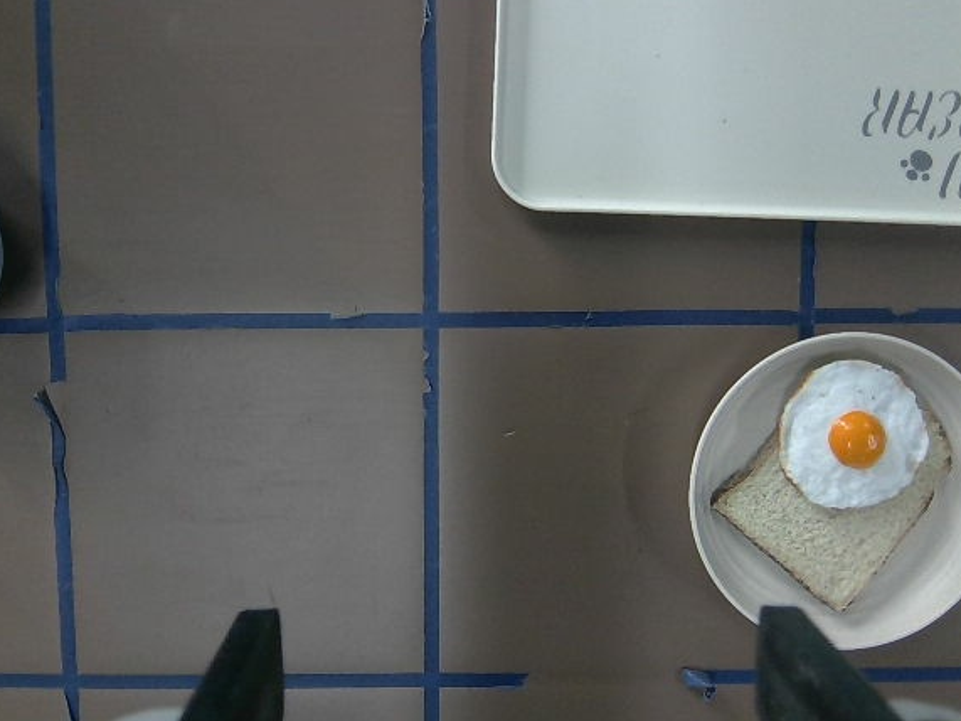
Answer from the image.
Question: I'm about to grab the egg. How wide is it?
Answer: 91 millimeters

